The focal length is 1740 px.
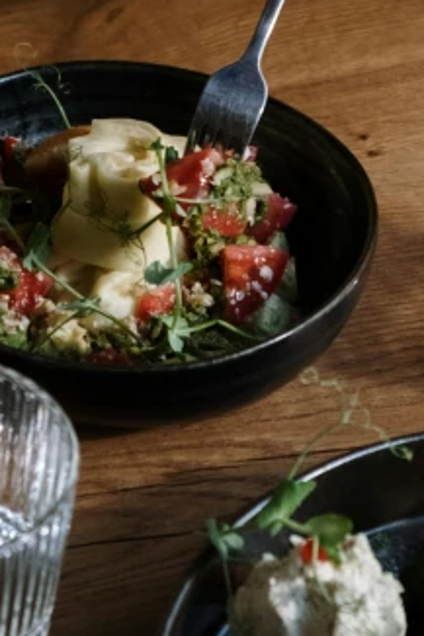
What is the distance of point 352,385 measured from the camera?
0.89 metres

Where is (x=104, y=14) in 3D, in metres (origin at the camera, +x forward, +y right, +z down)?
(1.15, -0.07, -0.20)

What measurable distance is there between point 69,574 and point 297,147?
0.30 meters

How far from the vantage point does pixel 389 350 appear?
3.01ft

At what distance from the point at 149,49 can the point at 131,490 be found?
0.39 m

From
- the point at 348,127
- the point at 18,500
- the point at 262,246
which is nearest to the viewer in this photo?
the point at 18,500

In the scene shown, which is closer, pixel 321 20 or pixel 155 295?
pixel 155 295

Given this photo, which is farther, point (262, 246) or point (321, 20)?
point (321, 20)

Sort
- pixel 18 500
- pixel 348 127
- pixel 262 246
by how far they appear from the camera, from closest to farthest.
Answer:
pixel 18 500 → pixel 262 246 → pixel 348 127

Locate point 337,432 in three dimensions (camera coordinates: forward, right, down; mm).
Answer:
(866, 61, 56)

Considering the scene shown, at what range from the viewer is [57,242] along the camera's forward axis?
0.88 meters

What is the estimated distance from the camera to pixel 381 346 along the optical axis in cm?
92

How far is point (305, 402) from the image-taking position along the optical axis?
2.90ft

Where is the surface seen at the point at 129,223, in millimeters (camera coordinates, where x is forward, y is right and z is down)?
(865, -41, -47)

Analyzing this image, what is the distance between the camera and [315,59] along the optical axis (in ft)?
3.67

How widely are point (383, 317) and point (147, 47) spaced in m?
0.29

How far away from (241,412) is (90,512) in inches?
3.9

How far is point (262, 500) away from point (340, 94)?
0.42m

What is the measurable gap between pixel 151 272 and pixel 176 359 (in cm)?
4

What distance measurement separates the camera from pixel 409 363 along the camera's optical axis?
2.98ft

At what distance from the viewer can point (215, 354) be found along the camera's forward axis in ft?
2.79

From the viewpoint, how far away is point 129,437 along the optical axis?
0.86 metres

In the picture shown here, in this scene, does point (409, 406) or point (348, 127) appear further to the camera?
point (348, 127)
